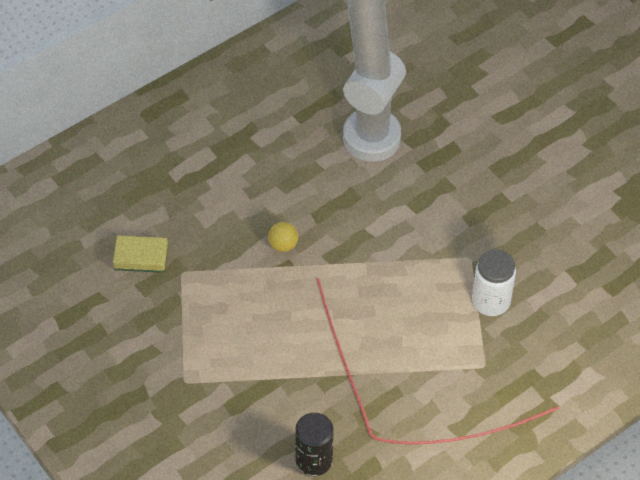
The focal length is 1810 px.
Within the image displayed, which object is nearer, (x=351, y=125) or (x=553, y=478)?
(x=553, y=478)

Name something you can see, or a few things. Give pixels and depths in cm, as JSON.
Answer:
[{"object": "sponge", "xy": [140, 254], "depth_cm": 342.5}, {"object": "jar", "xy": [493, 282], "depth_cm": 329.1}]

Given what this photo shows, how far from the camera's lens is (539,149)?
142.03 inches

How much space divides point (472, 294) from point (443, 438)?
0.30 metres

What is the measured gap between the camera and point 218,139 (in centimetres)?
361.6

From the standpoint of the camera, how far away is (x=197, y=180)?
11.676 feet

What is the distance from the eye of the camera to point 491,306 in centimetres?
335.2

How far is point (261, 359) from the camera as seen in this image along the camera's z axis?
3330 mm

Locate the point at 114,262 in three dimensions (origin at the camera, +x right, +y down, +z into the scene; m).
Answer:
(-0.389, 0.043, 3.416)

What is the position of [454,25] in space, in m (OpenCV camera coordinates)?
(0.282, -0.450, 3.789)

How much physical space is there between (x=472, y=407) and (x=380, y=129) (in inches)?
23.82

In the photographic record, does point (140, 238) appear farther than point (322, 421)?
Yes

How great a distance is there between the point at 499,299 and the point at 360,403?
0.32 metres

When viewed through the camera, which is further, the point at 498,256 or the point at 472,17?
the point at 472,17

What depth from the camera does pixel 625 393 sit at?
129.75 inches

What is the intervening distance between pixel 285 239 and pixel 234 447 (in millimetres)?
429

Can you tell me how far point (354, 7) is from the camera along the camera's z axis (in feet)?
10.72

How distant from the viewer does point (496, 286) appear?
3.30m
